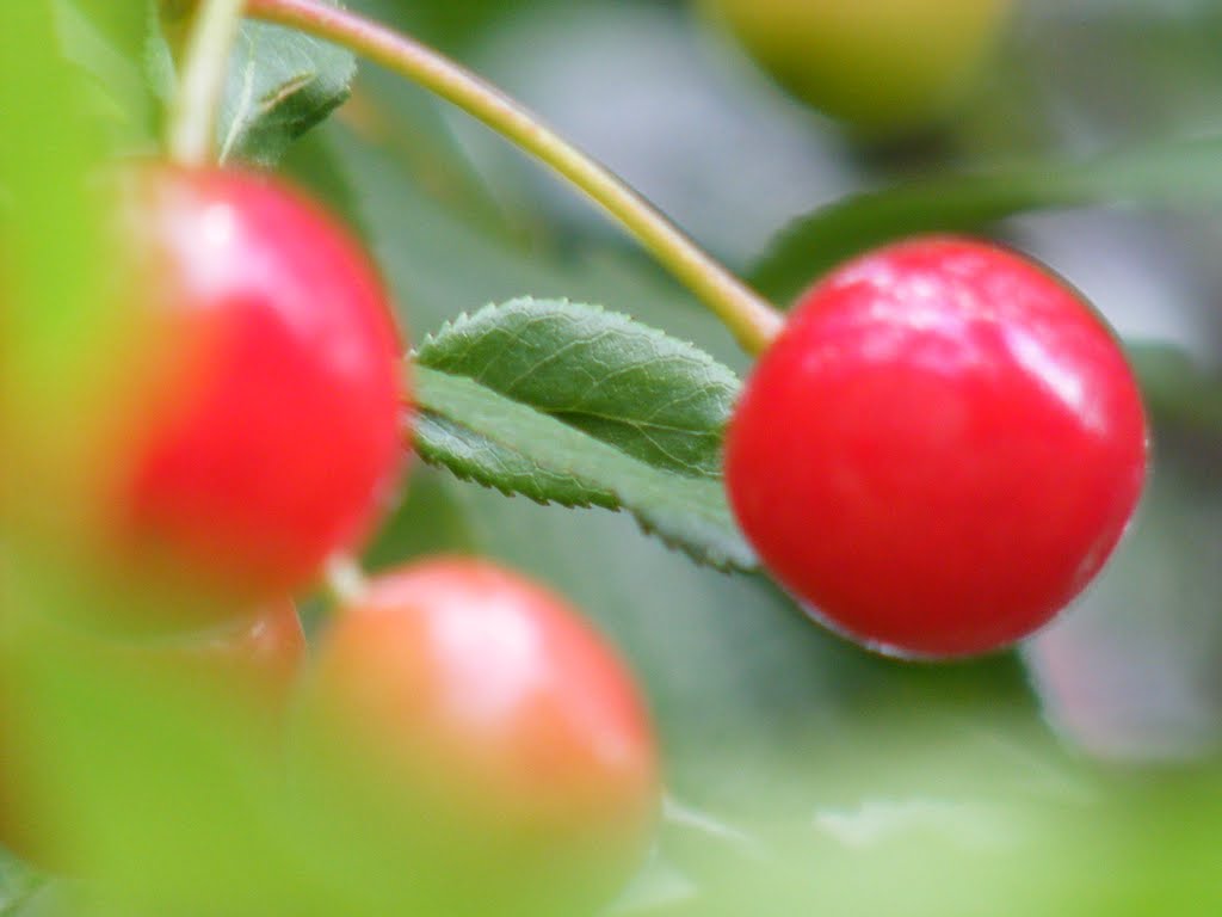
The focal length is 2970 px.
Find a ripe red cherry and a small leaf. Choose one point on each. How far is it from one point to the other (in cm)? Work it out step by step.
Ripe red cherry: pixel (246, 393), depth ≈ 11.9 cm
Small leaf: pixel (567, 466), depth ≈ 16.2 cm
Difference in the image plane ≈ 1.3 cm
Depth difference = 16.2 - 11.9 = 4.3 cm
Distance = √(difference in the image plane² + depth difference²) = √(1.3² + 4.3²) = 4.5 cm
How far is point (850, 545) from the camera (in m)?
0.142
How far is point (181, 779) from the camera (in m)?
0.103
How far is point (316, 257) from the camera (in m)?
0.123
